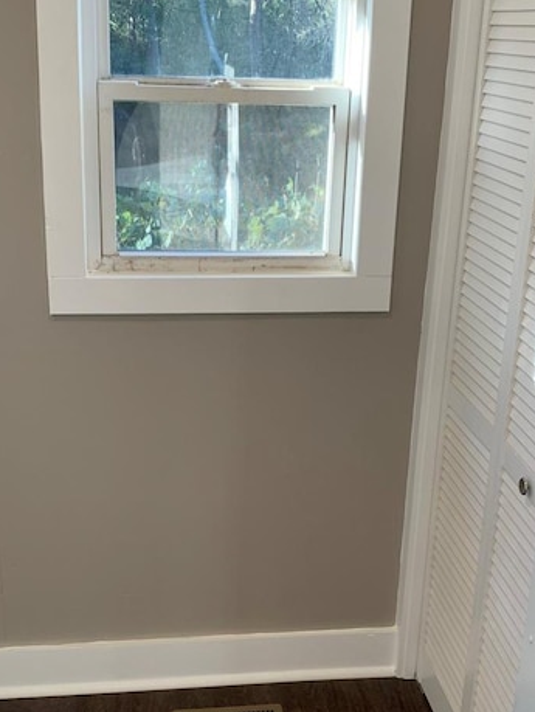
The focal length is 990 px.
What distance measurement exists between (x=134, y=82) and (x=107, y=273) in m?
0.44

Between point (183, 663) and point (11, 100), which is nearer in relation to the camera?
point (11, 100)

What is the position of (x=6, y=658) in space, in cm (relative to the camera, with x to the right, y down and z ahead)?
(-70, 81, 261)

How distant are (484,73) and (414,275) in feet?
1.63

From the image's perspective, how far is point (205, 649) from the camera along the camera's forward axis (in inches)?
106

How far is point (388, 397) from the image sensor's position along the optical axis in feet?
8.44

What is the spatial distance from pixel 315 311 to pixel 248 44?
2.11ft

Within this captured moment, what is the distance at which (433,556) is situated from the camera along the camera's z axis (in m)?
2.65

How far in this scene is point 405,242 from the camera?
2453mm

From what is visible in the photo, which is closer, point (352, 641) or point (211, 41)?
point (211, 41)

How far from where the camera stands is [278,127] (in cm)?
241

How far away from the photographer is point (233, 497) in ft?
8.50

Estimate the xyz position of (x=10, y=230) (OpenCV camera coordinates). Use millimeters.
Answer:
(-596, -289, 2314)

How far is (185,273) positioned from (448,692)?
1.25 metres

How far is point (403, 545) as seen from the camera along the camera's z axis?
8.88 feet

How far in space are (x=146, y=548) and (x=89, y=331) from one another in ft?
2.00

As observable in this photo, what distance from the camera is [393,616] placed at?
278 centimetres

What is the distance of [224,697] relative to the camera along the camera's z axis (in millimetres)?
2658

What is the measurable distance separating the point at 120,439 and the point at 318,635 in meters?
0.80

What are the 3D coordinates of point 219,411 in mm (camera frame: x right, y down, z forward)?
(-122, 143, 2519)

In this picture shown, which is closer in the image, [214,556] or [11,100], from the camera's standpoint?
[11,100]
